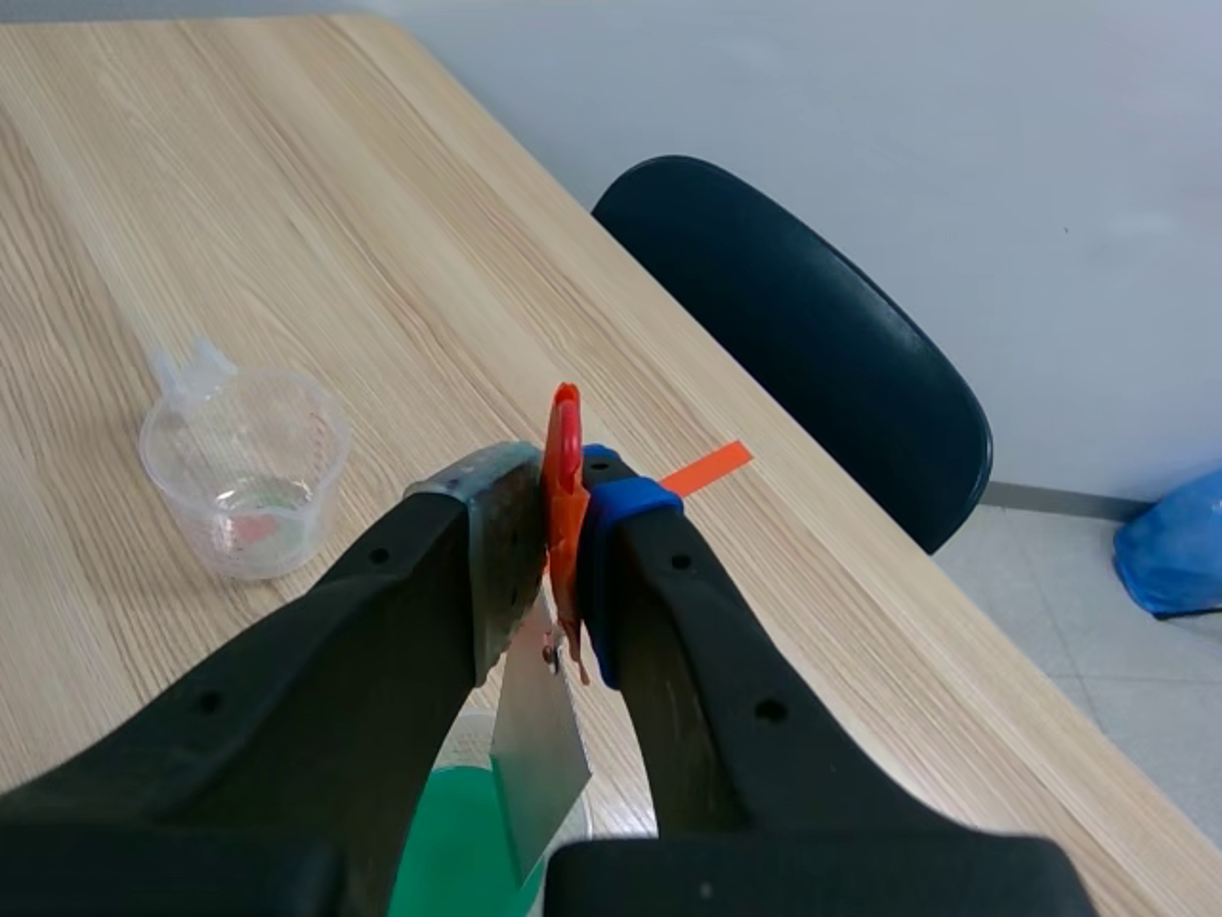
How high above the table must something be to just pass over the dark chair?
6.8 cm
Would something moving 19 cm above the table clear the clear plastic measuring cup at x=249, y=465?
yes
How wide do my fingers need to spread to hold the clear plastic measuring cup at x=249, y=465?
9.2 cm
